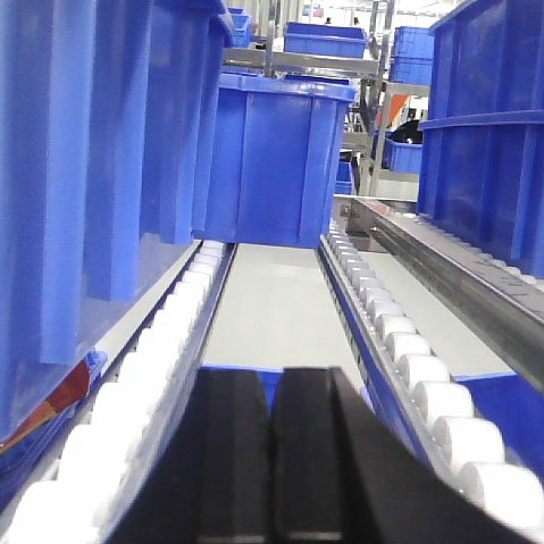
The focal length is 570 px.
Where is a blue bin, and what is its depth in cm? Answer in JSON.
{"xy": [278, 135], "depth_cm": 62.1}
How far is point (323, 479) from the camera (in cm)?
8.1
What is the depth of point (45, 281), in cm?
20.0
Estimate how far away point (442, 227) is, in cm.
82.3
